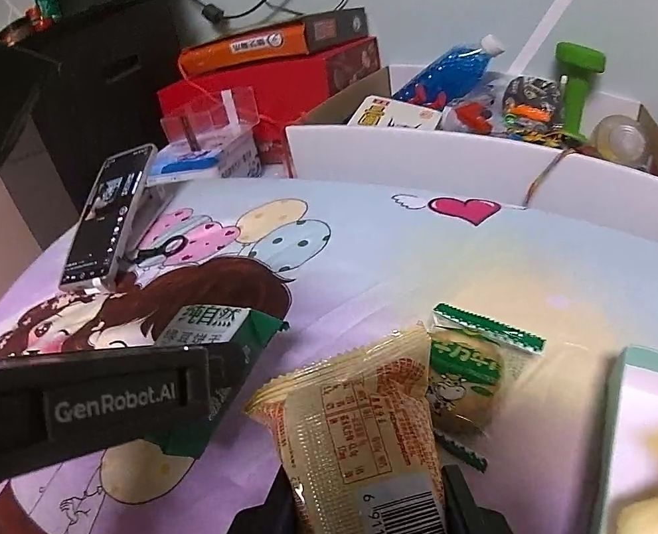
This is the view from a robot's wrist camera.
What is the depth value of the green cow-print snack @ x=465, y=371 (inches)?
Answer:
6.9 in
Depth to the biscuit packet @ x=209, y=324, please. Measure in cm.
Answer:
17.9 cm
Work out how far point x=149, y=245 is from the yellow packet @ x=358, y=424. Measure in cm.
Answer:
32.6 cm
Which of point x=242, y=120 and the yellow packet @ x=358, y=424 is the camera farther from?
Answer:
point x=242, y=120
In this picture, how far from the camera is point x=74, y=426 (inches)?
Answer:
2.4 in
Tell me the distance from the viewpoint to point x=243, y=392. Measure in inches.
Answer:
8.3 in
